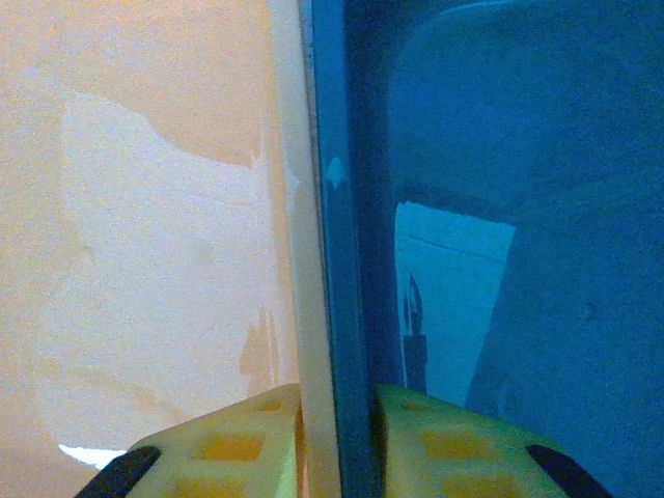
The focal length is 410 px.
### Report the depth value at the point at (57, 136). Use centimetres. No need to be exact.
About 14 cm.

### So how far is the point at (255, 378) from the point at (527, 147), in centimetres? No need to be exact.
About 11 cm.

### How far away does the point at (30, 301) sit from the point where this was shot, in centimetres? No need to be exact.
About 14 cm.

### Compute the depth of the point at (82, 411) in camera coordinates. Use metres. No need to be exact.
About 0.14 m.

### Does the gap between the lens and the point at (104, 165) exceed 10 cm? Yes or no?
Yes.

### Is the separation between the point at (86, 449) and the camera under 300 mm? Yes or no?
Yes.

